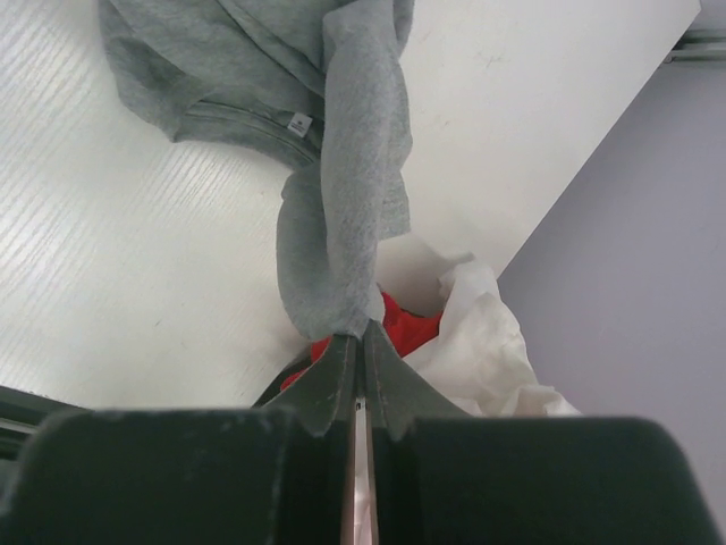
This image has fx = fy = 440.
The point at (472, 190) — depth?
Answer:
about 45.6 centimetres
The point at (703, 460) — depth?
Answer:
about 37.7 centimetres
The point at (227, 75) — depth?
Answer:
about 27.4 centimetres
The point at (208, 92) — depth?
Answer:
about 28.2 centimetres
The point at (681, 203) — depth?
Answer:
about 48.9 centimetres
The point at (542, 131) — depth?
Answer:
about 47.1 centimetres
